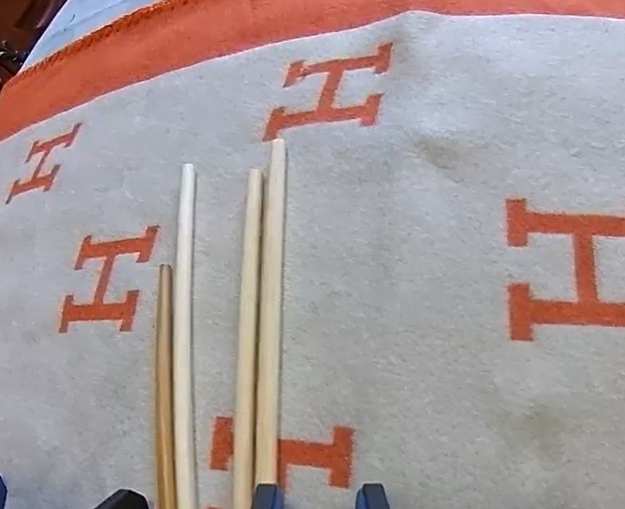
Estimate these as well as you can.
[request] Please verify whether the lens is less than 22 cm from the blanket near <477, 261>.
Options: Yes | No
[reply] Yes
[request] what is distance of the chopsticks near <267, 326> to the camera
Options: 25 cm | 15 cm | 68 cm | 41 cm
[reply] 15 cm
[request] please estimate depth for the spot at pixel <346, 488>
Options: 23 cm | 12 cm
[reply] 12 cm
